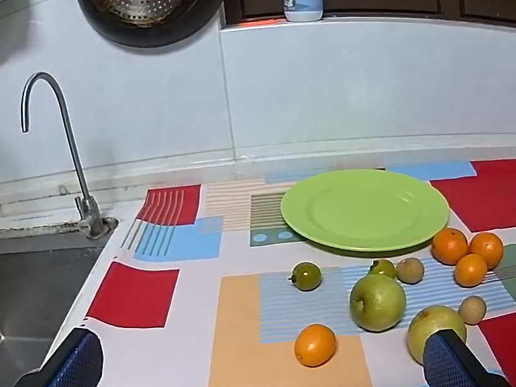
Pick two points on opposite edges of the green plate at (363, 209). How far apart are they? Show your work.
Real size ≈ 21.6 cm
Edge pixels: (281, 210), (449, 210)
Size in the image = 449 - 281 = 168 px
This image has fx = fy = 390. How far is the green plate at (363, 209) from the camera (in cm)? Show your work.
Depth = focal length · real size / size in the image = 390 · 21.6 / 168 = 50.1 cm
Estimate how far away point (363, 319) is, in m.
0.31
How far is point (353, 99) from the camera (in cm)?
56.5
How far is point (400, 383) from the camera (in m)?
0.27
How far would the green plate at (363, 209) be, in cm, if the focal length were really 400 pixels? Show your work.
Depth = focal length · real size / size in the image = 400 · 21.6 / 168 = 51.4 cm
